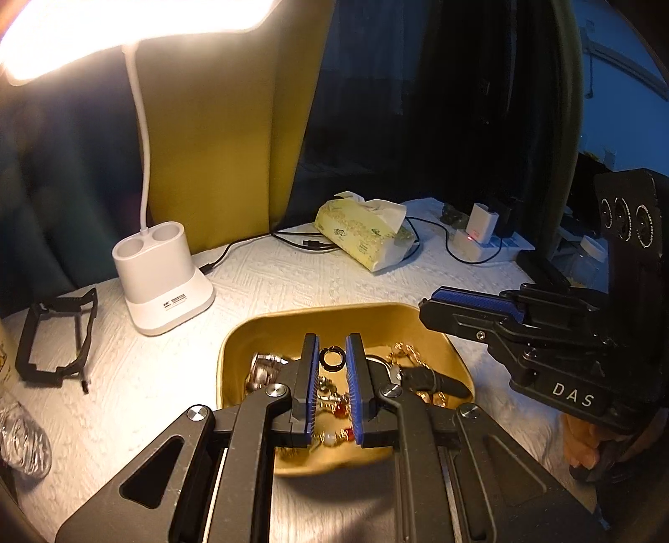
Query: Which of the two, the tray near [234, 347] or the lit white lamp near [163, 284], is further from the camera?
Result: the lit white lamp
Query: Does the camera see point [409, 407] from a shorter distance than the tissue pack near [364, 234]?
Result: yes
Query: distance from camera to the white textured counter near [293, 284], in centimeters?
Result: 30.4 cm
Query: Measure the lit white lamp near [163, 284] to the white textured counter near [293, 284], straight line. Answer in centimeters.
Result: 15.3 cm
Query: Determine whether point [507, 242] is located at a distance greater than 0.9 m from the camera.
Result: no
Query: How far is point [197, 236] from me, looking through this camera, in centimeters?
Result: 31.9 cm
